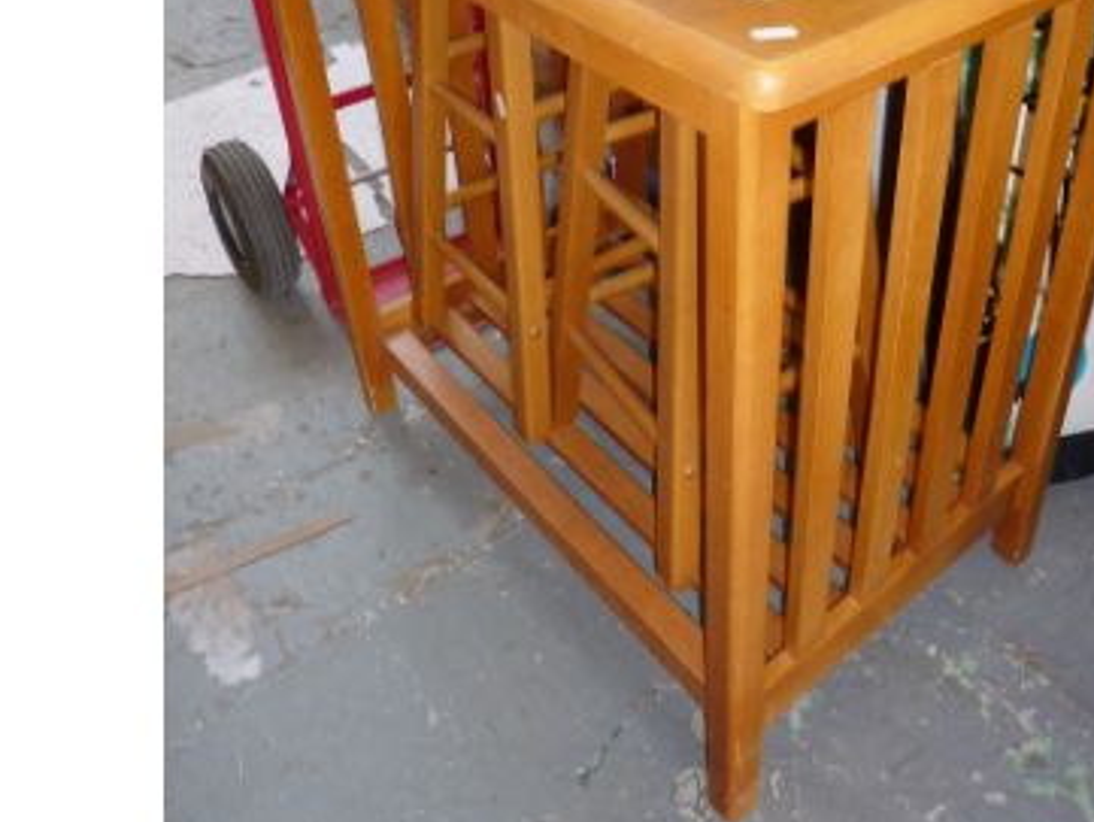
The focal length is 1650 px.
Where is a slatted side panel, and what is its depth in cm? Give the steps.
Position in the image: (919, 301)
Edge pixels: (798, 659), (1016, 22)
Apparent span = √((1016 - 798)² + (659 - 22)²) = 673 px
Real span ≈ 75.0 cm
Distance from the camera = focal length · real span / apparent span = 1650 · 75.0 / 673 = 183.9 cm
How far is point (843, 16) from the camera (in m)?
1.413
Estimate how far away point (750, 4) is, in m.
1.434
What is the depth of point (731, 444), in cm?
161.2
